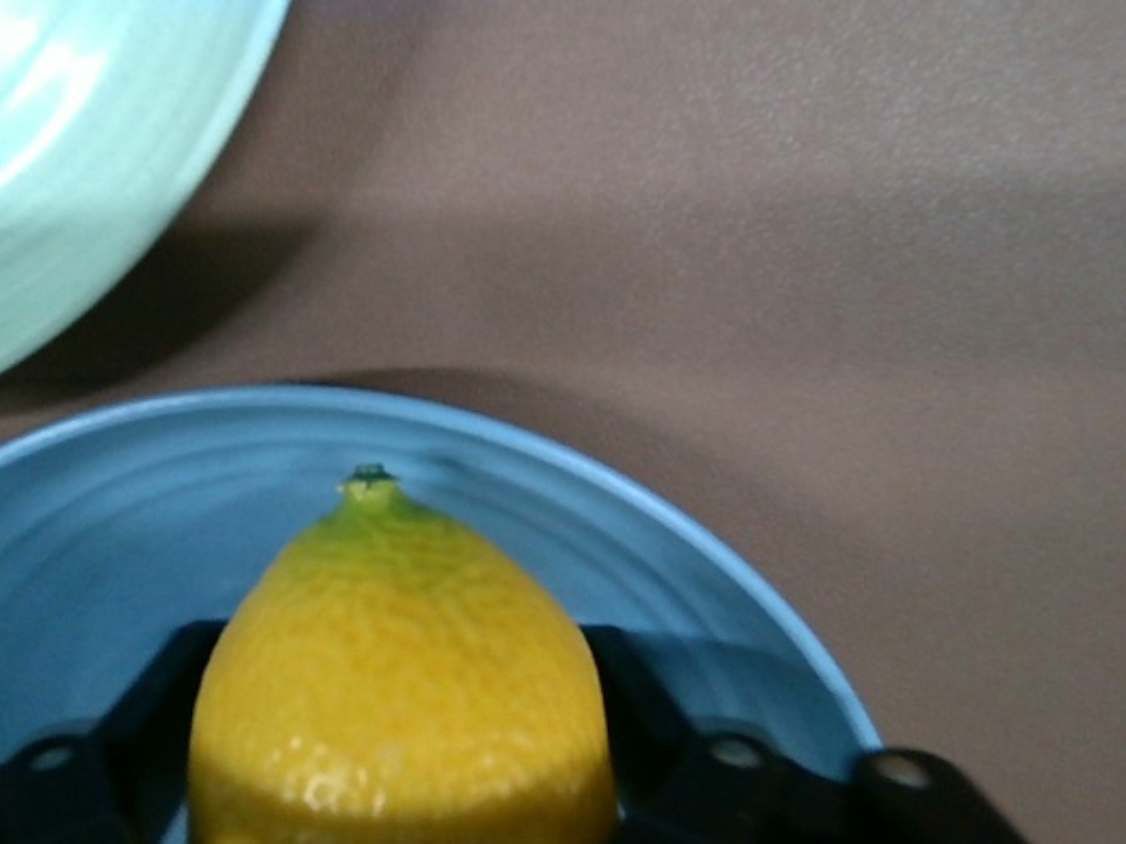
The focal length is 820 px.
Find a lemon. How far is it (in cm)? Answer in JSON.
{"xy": [401, 694], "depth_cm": 9.4}
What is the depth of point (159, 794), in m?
0.12
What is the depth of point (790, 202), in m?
0.13
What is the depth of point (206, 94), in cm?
11.2
